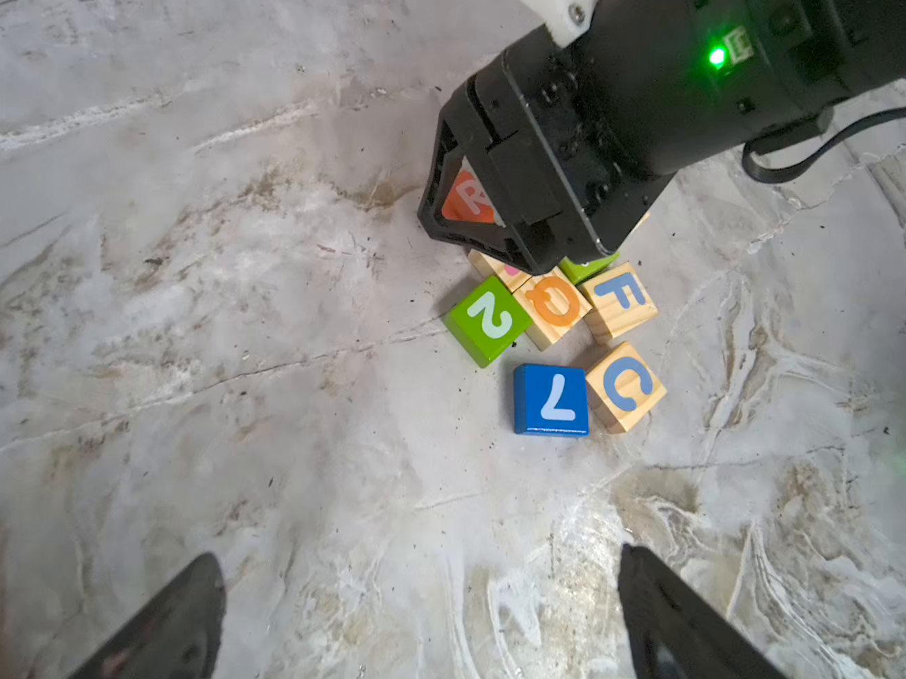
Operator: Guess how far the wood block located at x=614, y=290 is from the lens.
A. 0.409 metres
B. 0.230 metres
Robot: B
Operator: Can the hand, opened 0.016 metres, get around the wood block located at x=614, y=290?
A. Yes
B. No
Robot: B
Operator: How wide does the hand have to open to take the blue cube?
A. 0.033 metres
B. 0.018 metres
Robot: A
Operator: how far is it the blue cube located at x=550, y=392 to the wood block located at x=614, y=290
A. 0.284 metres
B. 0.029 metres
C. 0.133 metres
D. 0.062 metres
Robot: D
